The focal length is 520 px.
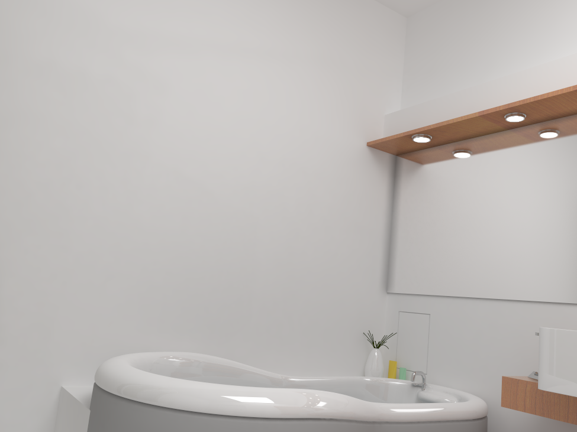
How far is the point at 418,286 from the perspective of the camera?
3.07 m

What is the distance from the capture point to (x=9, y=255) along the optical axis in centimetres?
209

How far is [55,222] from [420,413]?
5.52ft

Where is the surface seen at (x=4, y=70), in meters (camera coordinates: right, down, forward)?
(-1.15, -0.59, 2.13)

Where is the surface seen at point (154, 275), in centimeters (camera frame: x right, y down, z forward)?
(-62, 27, 242)

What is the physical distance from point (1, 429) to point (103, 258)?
756 millimetres

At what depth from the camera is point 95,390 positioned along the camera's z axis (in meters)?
1.77

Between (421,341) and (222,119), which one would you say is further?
(421,341)

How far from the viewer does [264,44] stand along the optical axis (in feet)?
9.44

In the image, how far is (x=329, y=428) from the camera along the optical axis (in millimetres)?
1643

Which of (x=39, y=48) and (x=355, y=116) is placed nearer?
(x=39, y=48)

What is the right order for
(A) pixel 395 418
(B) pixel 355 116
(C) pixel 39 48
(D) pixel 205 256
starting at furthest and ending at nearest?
(B) pixel 355 116, (D) pixel 205 256, (C) pixel 39 48, (A) pixel 395 418

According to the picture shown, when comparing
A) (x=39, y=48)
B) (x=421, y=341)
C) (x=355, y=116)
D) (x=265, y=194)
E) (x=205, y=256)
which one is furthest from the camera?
(x=355, y=116)

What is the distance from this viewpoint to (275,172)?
285 cm

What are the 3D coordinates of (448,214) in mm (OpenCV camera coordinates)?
(908, -7, 2982)

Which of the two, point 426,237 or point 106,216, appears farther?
point 426,237

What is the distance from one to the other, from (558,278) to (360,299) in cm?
111

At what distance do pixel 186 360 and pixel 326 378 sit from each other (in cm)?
75

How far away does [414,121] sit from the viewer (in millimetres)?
3148

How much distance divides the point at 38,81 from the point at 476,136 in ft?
7.22

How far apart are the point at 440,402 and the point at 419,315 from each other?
0.57m

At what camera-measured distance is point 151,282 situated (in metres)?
2.41

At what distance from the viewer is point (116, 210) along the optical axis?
2345mm
